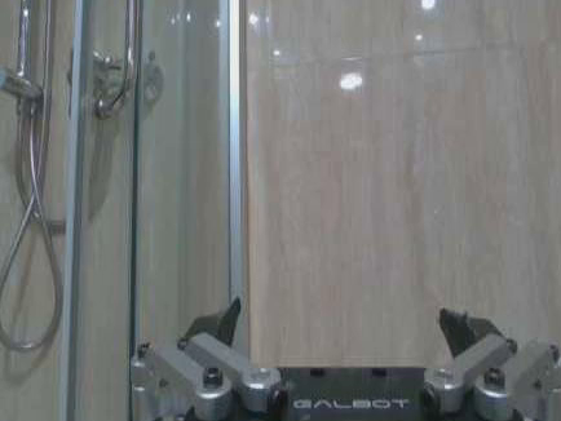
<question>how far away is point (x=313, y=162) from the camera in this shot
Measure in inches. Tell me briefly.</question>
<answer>The distance from the camera to point (x=313, y=162) is 35.6 inches.</answer>
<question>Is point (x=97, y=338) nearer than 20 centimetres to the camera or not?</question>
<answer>no</answer>
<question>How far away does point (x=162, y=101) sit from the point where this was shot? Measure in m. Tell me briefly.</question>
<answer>Point (x=162, y=101) is at a depth of 0.638 metres.</answer>
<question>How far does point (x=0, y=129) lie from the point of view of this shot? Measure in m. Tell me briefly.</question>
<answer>Seen from the camera, point (x=0, y=129) lies at a depth of 0.974 metres.</answer>
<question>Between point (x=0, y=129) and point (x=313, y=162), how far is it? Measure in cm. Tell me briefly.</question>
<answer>Point (x=313, y=162) and point (x=0, y=129) sit about 68.3 centimetres from each other.</answer>
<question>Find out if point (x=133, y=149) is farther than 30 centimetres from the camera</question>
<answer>yes</answer>
